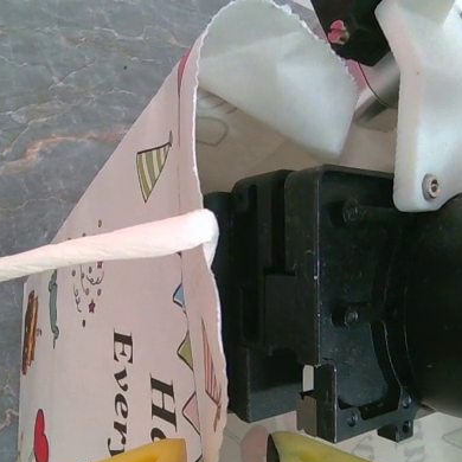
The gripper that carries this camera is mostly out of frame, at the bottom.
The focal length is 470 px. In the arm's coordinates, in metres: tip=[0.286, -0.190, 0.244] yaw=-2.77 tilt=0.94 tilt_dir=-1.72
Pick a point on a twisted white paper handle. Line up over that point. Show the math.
Twisted white paper handle: pixel (171, 236)
Going straight down, the gripper lands at: (18, 448)
Error right in the image: about -0.022 m (measured parallel to the ground, though from here the point appears right of the landing spot)
Error up in the image: about 0.038 m
Image right, in the arm's axes = (cos(yaw), sin(yaw)) = (cos(-2.77), sin(-2.77)) = (-0.932, -0.363)
Image up, in the arm's axes = (-sin(yaw), cos(yaw)) = (0.363, -0.932)
Move = error right * image right + error up * image up = -0.022 * (-0.932, -0.363) + 0.038 * (0.363, -0.932) = (0.034, -0.027) m
Goal = tip + move = (0.286, -0.190) + (0.034, -0.027) = (0.320, -0.217) m
Distance to move = sqrt(0.034^2 + (-0.027)^2) = 0.043 m
Lined up before the move (within 0.02 m)? 0.043 >= 0.02, so no
